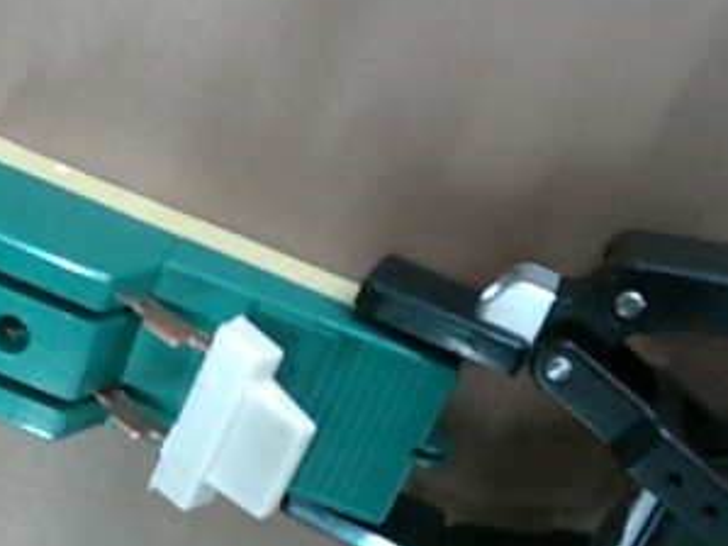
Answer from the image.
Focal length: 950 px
What distance is the spot at pixel (293, 18) from the camera at in centimetres? No need to be exact. Digits only.
21
Can you estimate how far the spot at pixel (186, 30) is from the spot at pixel (502, 476) in centimetres? No need to be exact. Digits only.
13
So how far is the spot at pixel (293, 18) from the spot at pixel (468, 223) in centimetres? No need to be exact. Digits only.
6
Could you figure out which of the spot at pixel (186, 30) and the spot at pixel (502, 476) is farther away?
spot at pixel (502, 476)
How far does the camera sit from the spot at pixel (468, 223) in centimetres? No need to be exact. Digits only.
22
Roughly how far is the spot at pixel (468, 379) from the spot at pixel (702, 391) in the actual scene in centimetres? No need to be exact. Digits only.
6
